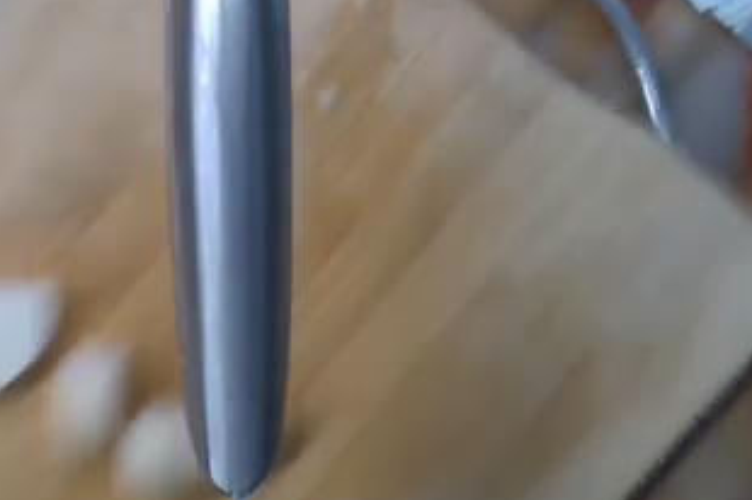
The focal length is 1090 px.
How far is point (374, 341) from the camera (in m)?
0.326
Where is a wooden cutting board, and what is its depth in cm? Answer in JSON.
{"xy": [547, 290], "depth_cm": 32.4}
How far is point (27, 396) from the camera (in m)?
0.326
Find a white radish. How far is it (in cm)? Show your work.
Pixel: (88, 394)
Endpoints: (87, 343), (87, 462)
Span in pixels = 462 - 343 = 119 px
True span ≈ 3.6 cm
Depth = focal length · true span / span in pixels = 1090 · 3.6 / 119 = 33.0 cm
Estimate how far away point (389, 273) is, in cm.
32.3
